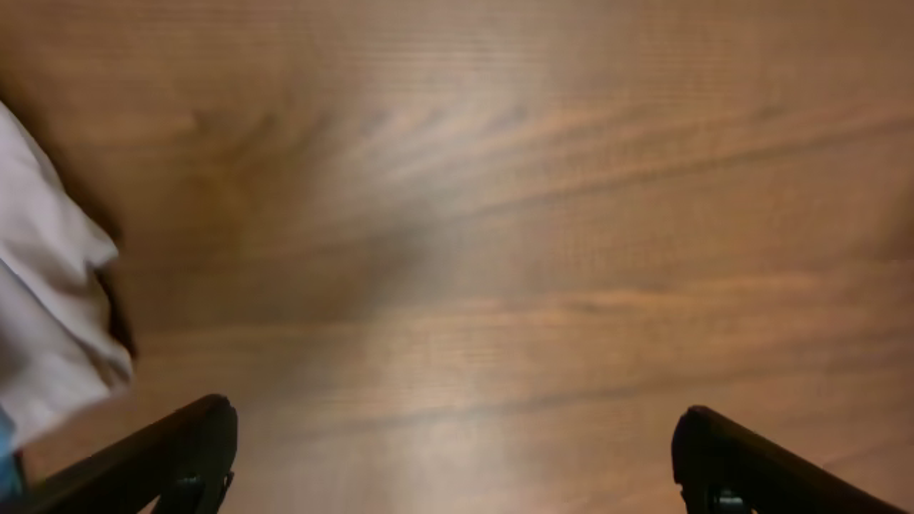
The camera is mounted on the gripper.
Am I, at my fingertips, closer than 40 cm to the beige garment located at (64, 363)? -> Yes.
